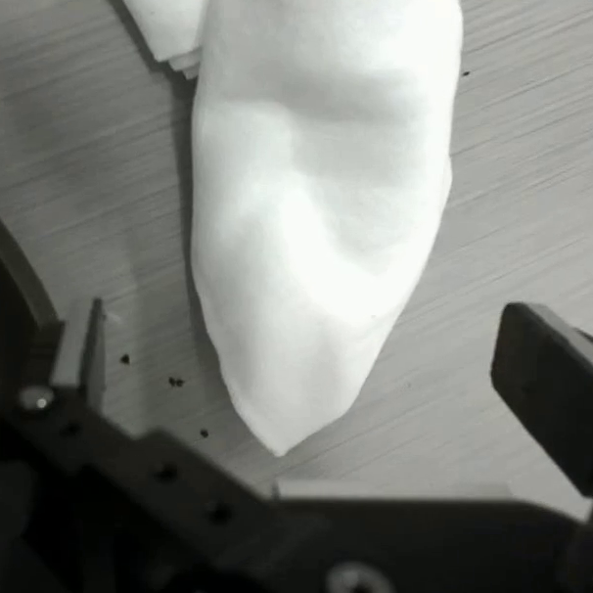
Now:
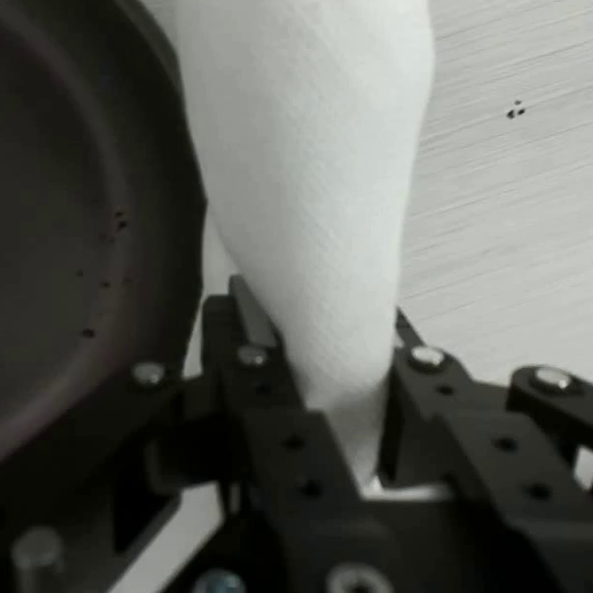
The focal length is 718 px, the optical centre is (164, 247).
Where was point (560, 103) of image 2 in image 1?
[466, 209]
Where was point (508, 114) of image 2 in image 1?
hidden
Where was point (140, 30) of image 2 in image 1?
out of view
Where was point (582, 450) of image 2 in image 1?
on the gripper
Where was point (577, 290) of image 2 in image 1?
hidden
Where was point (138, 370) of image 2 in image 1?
on the gripper
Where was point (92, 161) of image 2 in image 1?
out of view
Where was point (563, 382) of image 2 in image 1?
on the gripper
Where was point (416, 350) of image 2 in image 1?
on the gripper
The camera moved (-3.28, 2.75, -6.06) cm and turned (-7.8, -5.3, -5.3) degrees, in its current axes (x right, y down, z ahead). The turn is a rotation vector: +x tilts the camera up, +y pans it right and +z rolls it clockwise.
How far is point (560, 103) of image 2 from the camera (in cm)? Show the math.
In image 1: (466, 209)
Lens distortion: small
Without the rotation = (466, 209) rotated by (7.8, 5.3, 5.3) degrees = (560, 139)
Disparity in y = 139 - 103 = 36 px
Pixels from centre = 139 - 247 = -108 px
Depth = (focal length × move down - pixels from centre × move ahead) / disparity = (718 × 2.75 - (-108) × (-6.06)) / 36 = (1974.5 - 654.48) / 36 = 1320.02 / 36 = 36.7 cm
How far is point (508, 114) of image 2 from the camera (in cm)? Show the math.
In image 1: hidden, so can't triangulate
Depth by eye ≈ 36.0 cm
